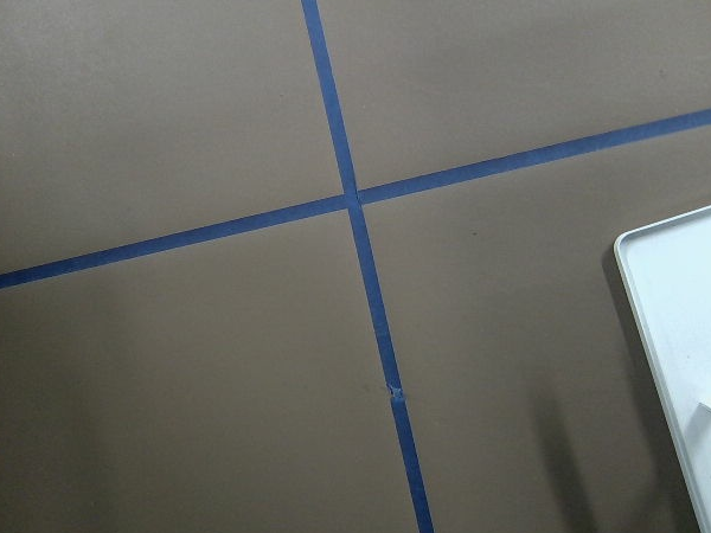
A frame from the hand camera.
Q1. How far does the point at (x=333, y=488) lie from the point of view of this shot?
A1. Approximately 0.374 meters

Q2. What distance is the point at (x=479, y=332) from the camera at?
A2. Approximately 0.361 meters

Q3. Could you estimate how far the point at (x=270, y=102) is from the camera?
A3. Approximately 0.365 meters

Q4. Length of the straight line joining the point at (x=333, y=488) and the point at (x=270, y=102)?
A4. Approximately 0.263 meters

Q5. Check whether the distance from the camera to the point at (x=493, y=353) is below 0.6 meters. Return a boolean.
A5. True

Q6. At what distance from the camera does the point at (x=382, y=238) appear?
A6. Approximately 0.363 meters

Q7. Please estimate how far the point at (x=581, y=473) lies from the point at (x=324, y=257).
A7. Approximately 0.218 meters

